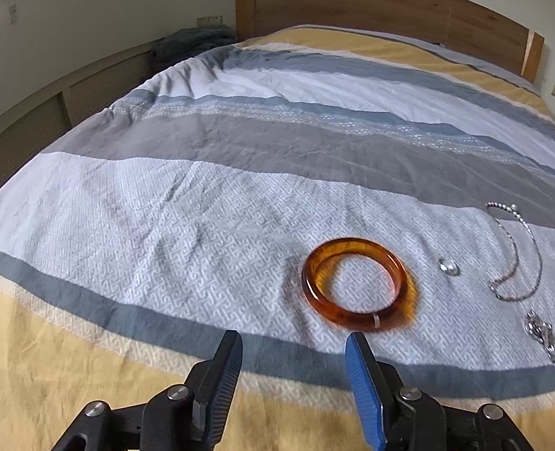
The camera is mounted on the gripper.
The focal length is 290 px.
Please tell me the depth of pixel column 73, row 334 as seen from the camera. [cm] Return JSON.

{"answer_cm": 14.8}

Which is farther away in this picture, pixel column 373, row 284 or pixel column 365, row 142? Return JSON.

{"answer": "pixel column 365, row 142"}

Pixel column 125, row 172: less than 69cm from camera? Return JSON.

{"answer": true}

Pixel column 241, row 27 closer than 70cm to the lens? Return JSON.

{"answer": false}

How far back from the lens is pixel column 477, row 361 (cm)? Return JSON.

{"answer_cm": 14.5}

In this image, is pixel column 438, row 394 over 6cm away from the camera? Return JSON.

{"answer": true}

